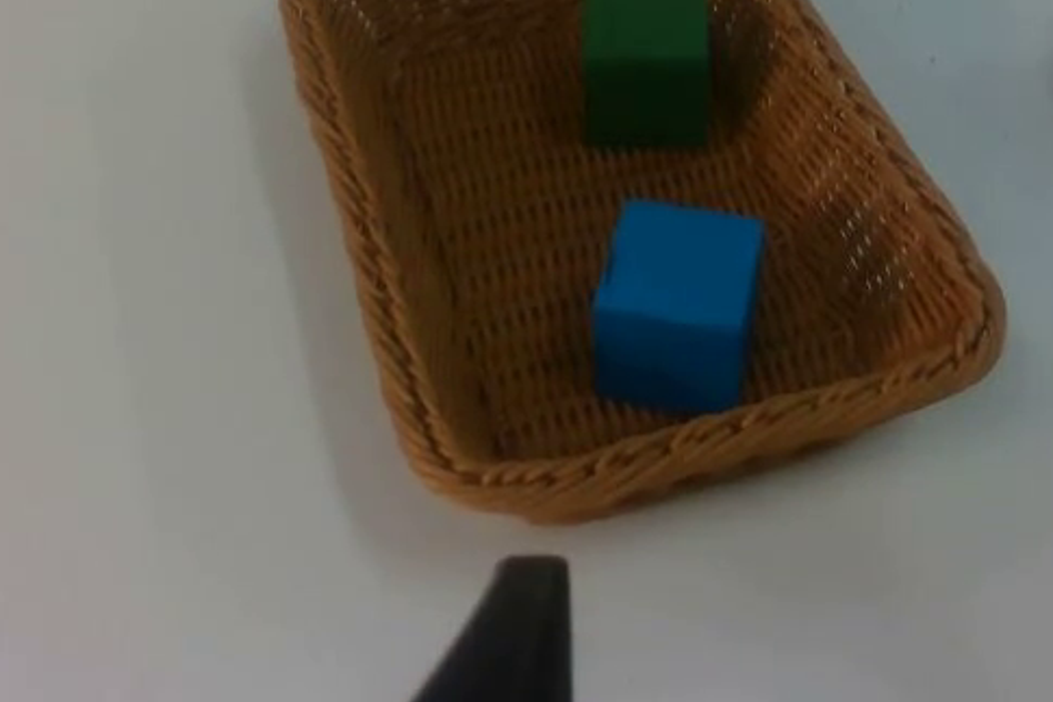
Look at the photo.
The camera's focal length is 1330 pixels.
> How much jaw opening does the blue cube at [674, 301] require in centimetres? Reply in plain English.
Probably around 5.1 cm.
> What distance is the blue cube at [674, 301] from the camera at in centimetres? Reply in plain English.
42.6 cm or so.
